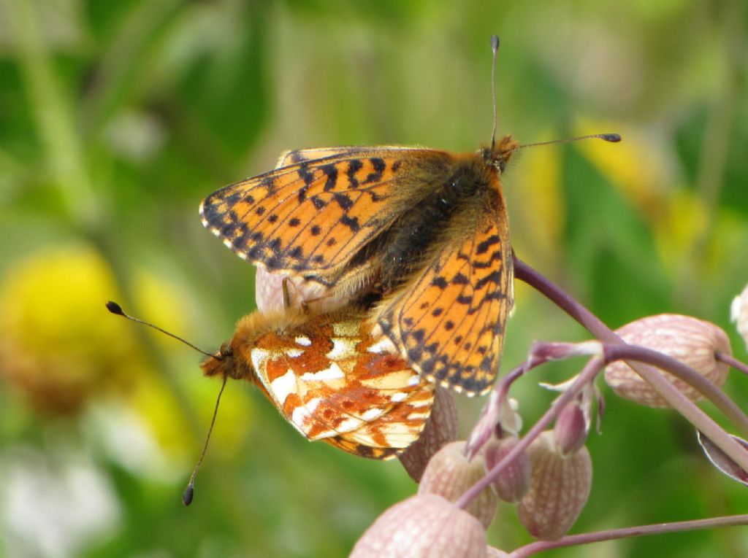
> the mating butterfly pair seen at (382, 255), width
Tell me briefly.
2.2 centimeters wide.
> Estimate the real-world distance between the mating butterfly pair seen at (382, 255) and the veined flower bud seen at (674, 345). Tell me briefly.
2.2 centimeters or so.
> Depth reading at the veined flower bud seen at (674, 345)? Tell me briefly.
12.0 centimeters, roughly.
> Report the depth value at the mating butterfly pair seen at (382, 255). Tell me briefly.
Approximately 12.7 centimeters.
